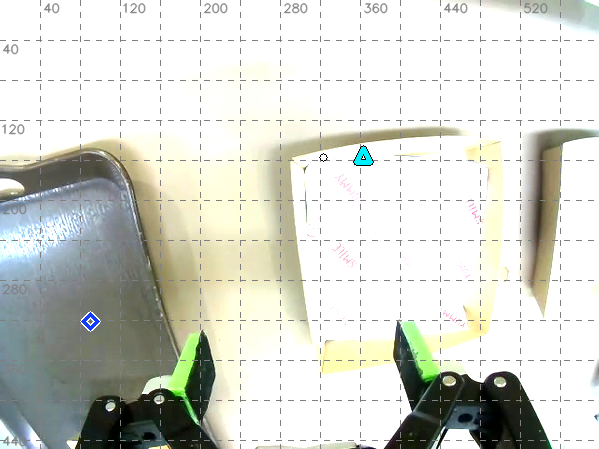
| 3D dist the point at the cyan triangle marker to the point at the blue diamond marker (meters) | 0.232 |
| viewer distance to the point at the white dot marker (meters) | 0.180 |
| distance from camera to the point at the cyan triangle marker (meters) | 0.194 |
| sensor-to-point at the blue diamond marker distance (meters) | 0.222 |
